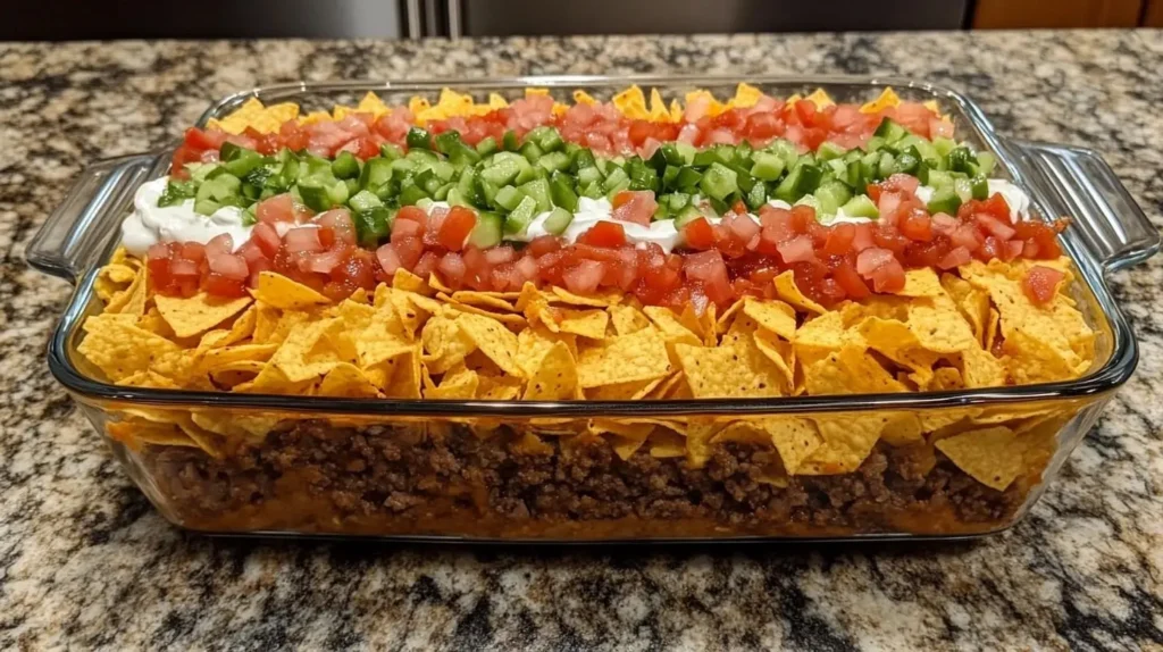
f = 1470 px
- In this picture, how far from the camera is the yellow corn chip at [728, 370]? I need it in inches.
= 19
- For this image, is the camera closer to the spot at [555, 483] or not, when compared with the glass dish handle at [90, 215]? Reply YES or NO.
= YES.
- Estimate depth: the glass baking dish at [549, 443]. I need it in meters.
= 0.46
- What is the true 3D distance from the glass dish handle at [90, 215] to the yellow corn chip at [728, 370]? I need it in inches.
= 10
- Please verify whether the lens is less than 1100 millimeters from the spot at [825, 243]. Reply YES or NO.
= YES.
